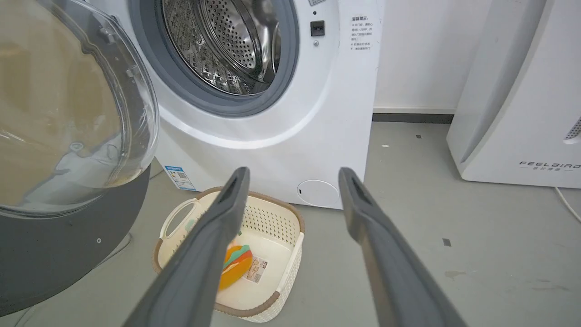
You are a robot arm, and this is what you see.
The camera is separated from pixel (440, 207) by 61.9 cm.
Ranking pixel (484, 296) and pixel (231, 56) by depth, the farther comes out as pixel (231, 56).
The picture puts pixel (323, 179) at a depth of 55.6 cm.
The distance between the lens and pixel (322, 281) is 51.8 cm.
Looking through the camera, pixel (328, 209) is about 66.3 cm away.
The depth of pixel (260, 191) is 65.4 cm.
